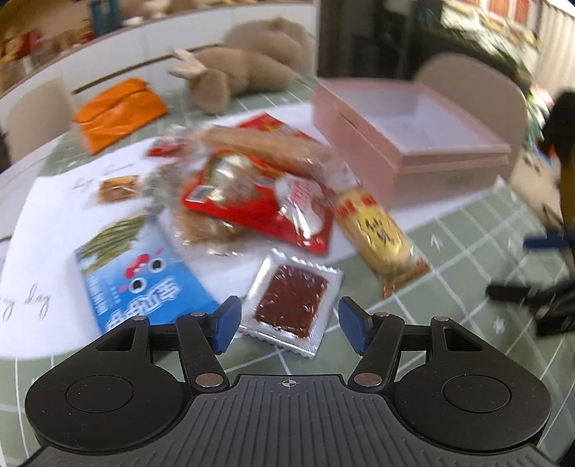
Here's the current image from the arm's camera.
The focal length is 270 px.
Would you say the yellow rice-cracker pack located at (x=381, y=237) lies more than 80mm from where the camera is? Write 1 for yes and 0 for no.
1

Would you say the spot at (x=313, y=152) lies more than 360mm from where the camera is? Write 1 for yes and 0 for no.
0

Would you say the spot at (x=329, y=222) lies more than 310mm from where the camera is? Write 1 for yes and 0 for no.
0

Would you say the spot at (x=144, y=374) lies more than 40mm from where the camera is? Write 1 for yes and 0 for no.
1

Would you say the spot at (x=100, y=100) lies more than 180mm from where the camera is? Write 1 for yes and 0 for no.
1

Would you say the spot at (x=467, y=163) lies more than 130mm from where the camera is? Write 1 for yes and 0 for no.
1

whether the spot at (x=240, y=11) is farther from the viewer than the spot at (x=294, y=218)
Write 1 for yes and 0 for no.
1

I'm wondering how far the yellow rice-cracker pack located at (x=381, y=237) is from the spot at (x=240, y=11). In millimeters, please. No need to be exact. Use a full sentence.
The spot at (x=240, y=11) and the yellow rice-cracker pack located at (x=381, y=237) are 1264mm apart.

